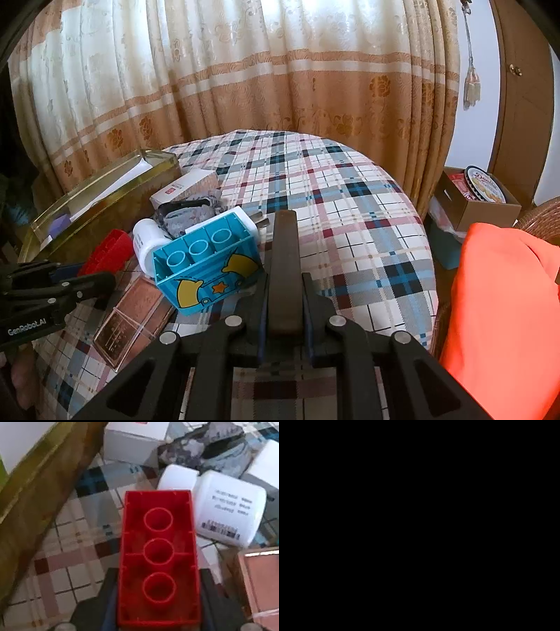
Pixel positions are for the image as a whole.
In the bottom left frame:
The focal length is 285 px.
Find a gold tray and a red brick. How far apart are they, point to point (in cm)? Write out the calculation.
Gold tray: at (56, 448), depth ≈ 13.7 cm
Red brick: at (158, 554), depth ≈ 11.8 cm
Gap across the image ≈ 7.2 cm
Depth gap = 13.7 - 11.8 = 1.9 cm
Total distance = √(gap across the image² + depth gap²) = √(7.2² + 1.9²) = 7.4 cm
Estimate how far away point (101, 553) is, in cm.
15.0
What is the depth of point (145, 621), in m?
0.099
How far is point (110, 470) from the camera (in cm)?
19.0
